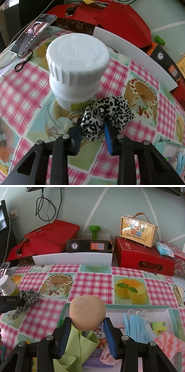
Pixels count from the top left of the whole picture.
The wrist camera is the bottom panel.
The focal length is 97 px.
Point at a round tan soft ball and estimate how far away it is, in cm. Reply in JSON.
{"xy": [87, 313], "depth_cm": 11.3}
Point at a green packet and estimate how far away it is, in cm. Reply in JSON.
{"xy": [159, 327], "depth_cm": 16.4}
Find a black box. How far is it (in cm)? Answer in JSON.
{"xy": [87, 246], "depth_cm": 36.5}
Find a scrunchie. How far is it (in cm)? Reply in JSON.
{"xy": [28, 296], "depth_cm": 25.1}
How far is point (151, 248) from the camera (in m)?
0.400
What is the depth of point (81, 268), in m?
0.349
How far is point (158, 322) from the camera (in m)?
0.172
